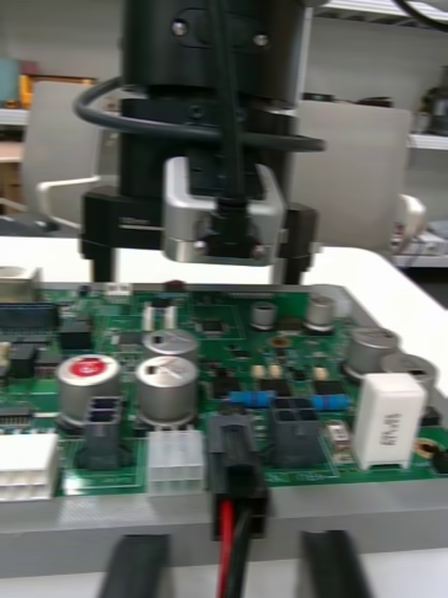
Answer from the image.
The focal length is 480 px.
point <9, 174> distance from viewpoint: 2.03 metres
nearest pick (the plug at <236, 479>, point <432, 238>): the plug at <236, 479>
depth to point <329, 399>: 0.15 metres
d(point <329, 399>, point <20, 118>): 2.48 metres
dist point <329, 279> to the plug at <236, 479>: 0.65 metres
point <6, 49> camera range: 2.46 metres
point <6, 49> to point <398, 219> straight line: 2.05 metres
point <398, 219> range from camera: 1.75 metres
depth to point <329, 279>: 0.73 metres
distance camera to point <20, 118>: 2.28 metres
